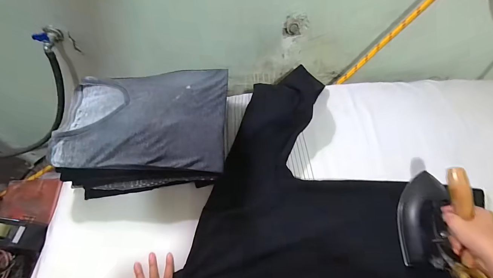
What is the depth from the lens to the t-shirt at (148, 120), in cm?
54.6
